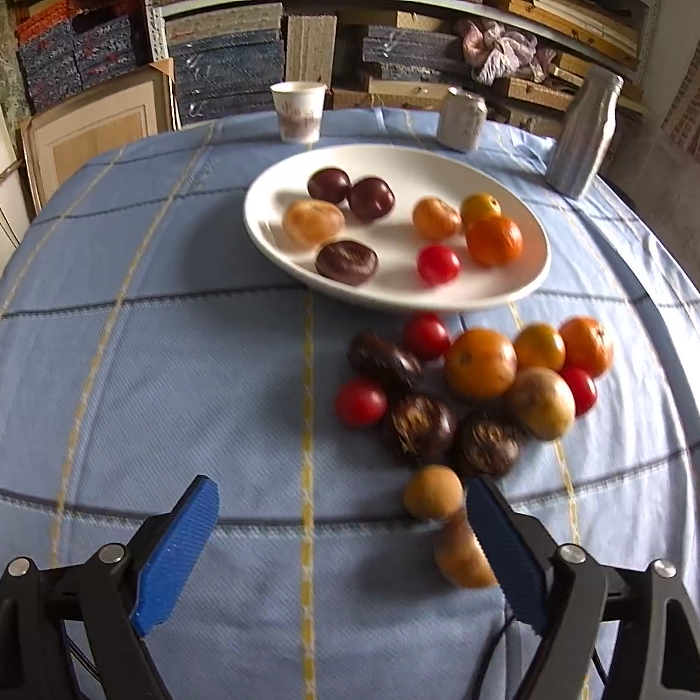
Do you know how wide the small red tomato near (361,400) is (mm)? 27 millimetres
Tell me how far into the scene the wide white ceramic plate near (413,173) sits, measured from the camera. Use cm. 33.2 centimetres
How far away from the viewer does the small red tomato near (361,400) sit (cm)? 18.5 centimetres
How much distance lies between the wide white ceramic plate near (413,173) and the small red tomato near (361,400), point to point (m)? 0.284 metres
